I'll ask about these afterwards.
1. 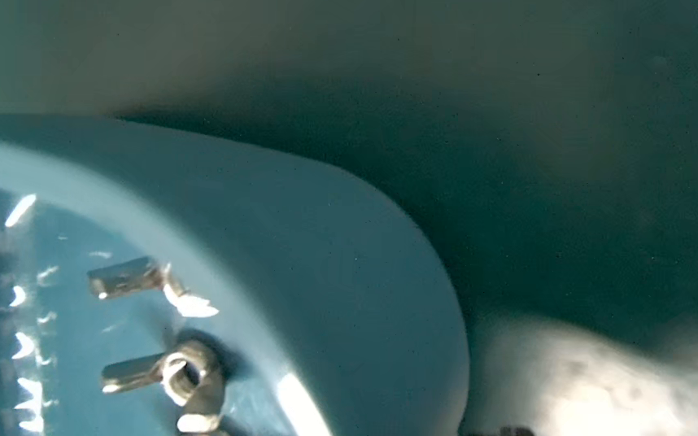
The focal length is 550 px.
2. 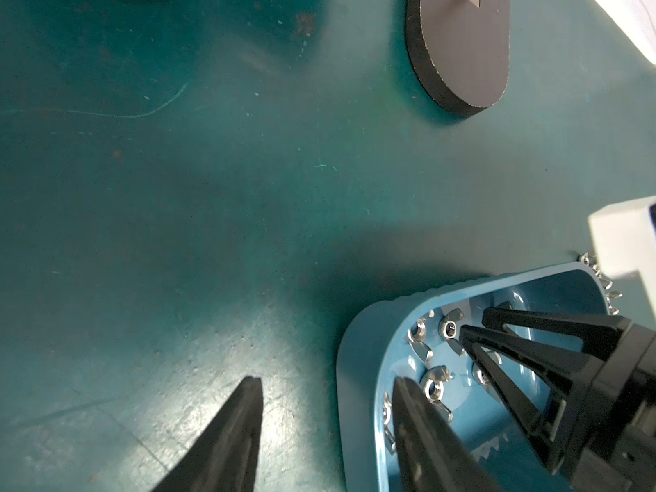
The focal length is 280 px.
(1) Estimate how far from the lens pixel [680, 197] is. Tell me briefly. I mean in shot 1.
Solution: It's 10.0 centimetres away.
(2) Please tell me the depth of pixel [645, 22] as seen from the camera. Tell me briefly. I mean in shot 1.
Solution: 9.7 centimetres or so.
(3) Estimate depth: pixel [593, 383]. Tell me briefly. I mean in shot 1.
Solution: The camera is 11.6 centimetres from pixel [593, 383].
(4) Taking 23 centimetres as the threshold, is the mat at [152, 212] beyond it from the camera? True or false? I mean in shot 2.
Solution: False
